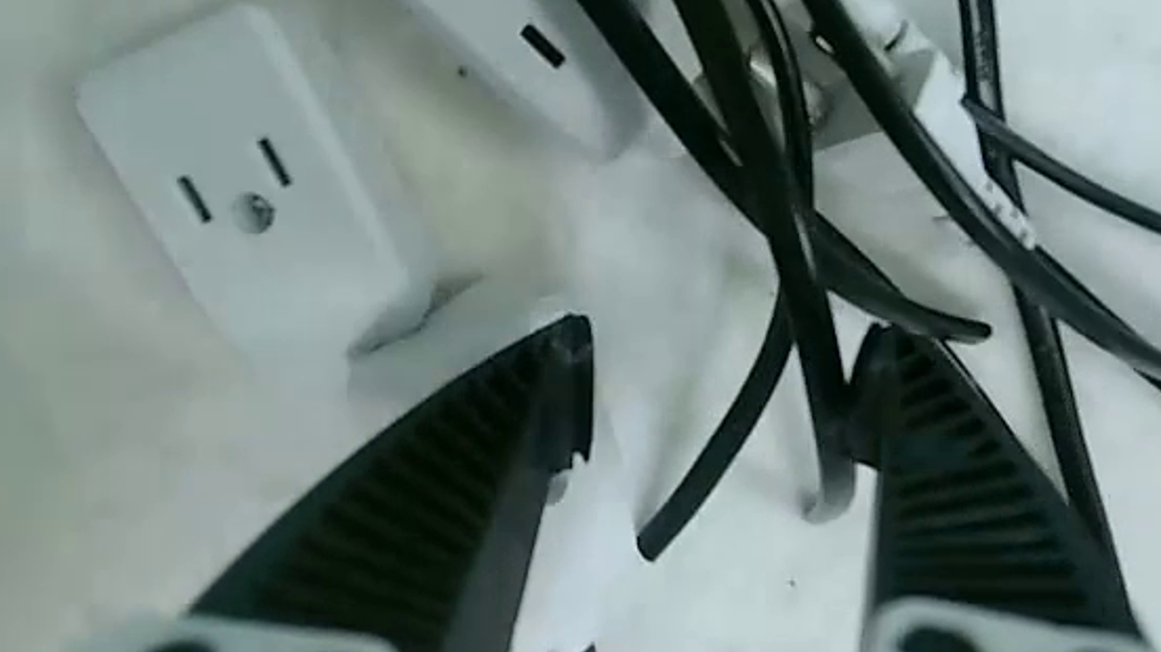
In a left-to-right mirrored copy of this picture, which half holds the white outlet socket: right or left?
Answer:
right
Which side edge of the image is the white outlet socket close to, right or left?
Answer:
left
